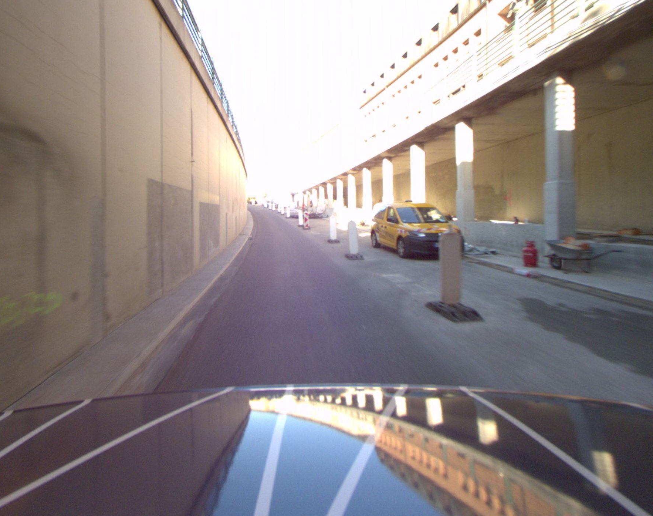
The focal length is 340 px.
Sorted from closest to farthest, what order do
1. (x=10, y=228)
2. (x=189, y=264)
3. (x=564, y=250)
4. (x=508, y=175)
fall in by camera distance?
1. (x=10, y=228)
2. (x=189, y=264)
3. (x=564, y=250)
4. (x=508, y=175)

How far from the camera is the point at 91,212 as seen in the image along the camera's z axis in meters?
3.46

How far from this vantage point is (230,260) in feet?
35.7

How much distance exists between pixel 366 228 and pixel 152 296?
18.7 metres

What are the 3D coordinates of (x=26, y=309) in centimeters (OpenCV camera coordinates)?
(-251, 42, 260)

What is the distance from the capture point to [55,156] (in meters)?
2.81

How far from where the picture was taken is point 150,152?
503 centimetres

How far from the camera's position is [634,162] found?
1175 cm

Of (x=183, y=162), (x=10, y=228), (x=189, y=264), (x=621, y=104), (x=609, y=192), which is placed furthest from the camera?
(x=609, y=192)

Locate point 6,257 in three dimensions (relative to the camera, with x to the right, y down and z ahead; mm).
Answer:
(-2477, 0, 2351)

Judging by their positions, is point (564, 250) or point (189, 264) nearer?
point (189, 264)

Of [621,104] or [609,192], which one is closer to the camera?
[621,104]

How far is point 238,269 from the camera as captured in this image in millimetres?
9862

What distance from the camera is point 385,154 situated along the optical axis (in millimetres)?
19577

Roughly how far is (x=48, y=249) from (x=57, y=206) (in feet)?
1.35

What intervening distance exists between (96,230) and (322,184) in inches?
1427

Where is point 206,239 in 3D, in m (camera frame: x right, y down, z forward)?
(-3.50, -0.56, 9.36)

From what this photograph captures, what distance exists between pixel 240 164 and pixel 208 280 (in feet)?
43.9

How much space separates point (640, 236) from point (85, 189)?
14.1 meters

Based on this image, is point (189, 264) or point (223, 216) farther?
point (223, 216)

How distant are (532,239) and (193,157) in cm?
908

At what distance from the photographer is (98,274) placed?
3.68 meters

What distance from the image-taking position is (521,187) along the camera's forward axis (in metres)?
16.7
